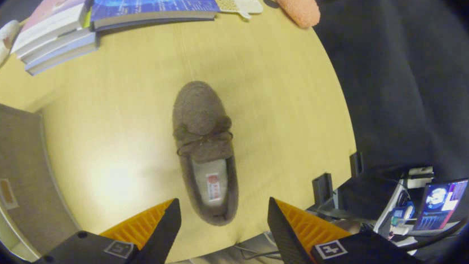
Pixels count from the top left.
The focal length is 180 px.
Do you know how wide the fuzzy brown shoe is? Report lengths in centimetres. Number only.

6.9

